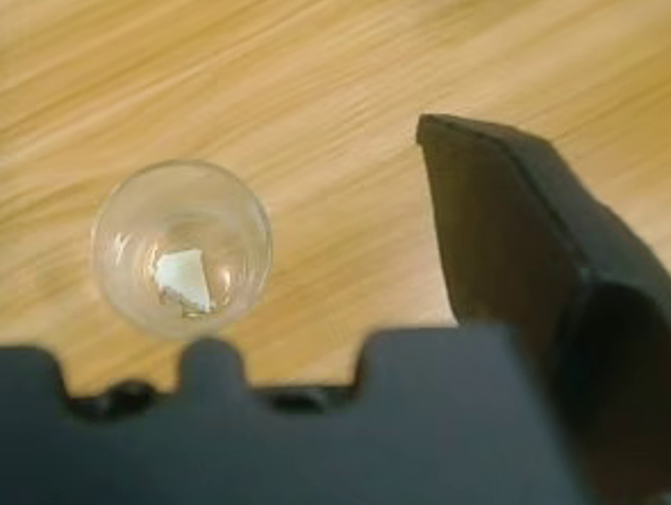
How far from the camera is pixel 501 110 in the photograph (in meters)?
0.37

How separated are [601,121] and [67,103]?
280mm

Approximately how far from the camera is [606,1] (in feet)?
1.27

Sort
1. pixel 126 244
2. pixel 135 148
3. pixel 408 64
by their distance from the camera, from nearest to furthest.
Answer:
pixel 126 244
pixel 135 148
pixel 408 64

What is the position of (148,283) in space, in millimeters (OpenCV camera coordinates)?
(-91, 16, 326)

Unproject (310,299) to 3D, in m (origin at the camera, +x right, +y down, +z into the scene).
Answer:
(-0.013, 0.023, 0.344)

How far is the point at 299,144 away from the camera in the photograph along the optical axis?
1.165 ft

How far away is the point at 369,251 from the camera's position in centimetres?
35.2

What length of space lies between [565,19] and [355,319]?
0.645ft

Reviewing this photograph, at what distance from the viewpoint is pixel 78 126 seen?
341 millimetres

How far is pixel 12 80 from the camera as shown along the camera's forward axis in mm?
339

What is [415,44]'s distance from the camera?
0.37 m

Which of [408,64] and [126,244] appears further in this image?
[408,64]

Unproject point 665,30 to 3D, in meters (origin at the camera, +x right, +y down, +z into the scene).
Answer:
(0.170, -0.118, 0.389)

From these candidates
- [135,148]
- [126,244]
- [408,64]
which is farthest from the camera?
[408,64]

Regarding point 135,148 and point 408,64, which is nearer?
point 135,148

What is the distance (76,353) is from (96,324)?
0.02 metres

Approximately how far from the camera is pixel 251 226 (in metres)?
0.30

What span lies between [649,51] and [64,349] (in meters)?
0.34

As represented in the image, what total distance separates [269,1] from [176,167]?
145 mm

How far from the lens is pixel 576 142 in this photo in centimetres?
37.4

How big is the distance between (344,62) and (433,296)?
13.1 cm
